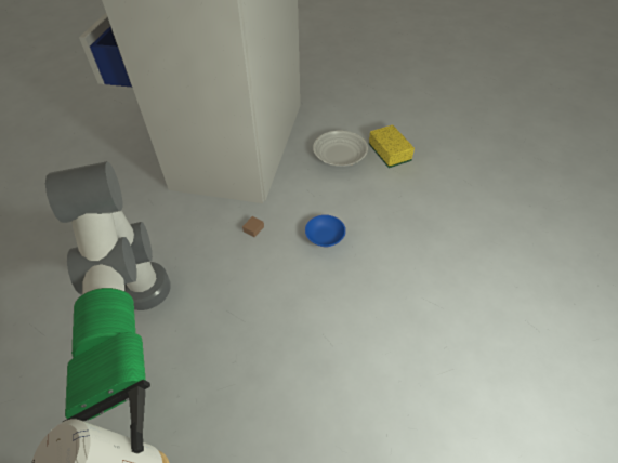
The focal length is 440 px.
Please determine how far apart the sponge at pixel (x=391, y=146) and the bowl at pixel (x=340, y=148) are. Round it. 12 cm
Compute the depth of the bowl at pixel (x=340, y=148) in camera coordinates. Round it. 105 cm
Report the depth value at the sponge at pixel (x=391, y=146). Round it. 100 cm
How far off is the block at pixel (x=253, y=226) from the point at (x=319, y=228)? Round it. 13 cm
